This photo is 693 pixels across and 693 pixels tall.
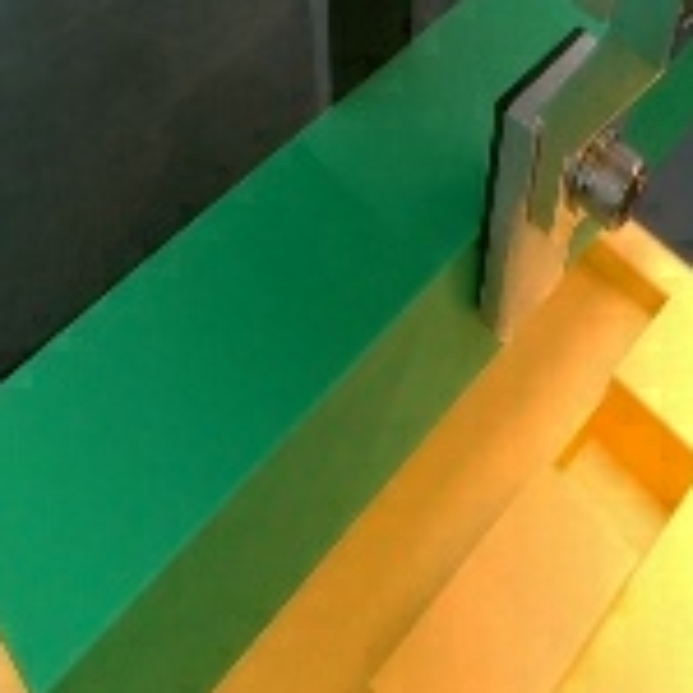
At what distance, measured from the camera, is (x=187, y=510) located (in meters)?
0.10

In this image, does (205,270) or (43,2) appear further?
(43,2)

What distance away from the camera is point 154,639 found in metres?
0.10

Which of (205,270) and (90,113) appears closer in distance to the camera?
(205,270)

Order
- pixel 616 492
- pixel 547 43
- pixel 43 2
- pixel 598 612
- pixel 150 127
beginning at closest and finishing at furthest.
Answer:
pixel 547 43 < pixel 598 612 < pixel 616 492 < pixel 43 2 < pixel 150 127

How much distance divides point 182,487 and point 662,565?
0.494 feet

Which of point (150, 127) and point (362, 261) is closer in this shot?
point (362, 261)

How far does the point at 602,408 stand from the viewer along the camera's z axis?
227mm

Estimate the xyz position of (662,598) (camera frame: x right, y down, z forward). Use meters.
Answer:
(0.087, 0.052, 0.194)

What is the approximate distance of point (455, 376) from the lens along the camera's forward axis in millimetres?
143

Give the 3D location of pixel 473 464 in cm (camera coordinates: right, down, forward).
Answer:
(3.9, 2.7, 21.8)

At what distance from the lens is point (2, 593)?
0.10m

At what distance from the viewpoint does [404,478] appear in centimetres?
21.8

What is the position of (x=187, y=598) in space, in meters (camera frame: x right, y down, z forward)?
(-0.023, 0.027, 0.104)

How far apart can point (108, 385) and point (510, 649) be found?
11.7 cm

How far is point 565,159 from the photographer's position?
0.345 feet

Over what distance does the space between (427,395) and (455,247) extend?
2.5 centimetres

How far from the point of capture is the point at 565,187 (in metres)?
0.11

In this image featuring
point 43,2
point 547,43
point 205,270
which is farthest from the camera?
point 43,2

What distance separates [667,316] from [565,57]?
13.9 centimetres

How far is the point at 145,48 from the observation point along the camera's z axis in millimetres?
310

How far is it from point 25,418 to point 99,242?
20.6 centimetres

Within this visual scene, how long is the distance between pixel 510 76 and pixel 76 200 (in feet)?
0.69
